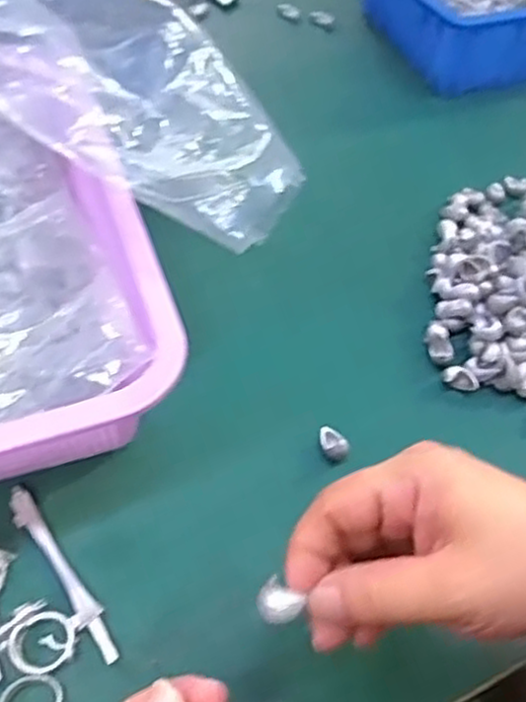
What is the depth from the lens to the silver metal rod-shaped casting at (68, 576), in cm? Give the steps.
Opposite edges: (12, 490), (117, 661)
Actual size parallel to the image plane ≈ 9.2 cm
Size in pixels = sqrt((117 - 12)^2 + (661 - 490)^2) = 201 px
Focal length ≈ 710 px
Distance from the camera = focal length * actual size / size in pixels = 710 * 9.2 / 201 = 32.5 cm
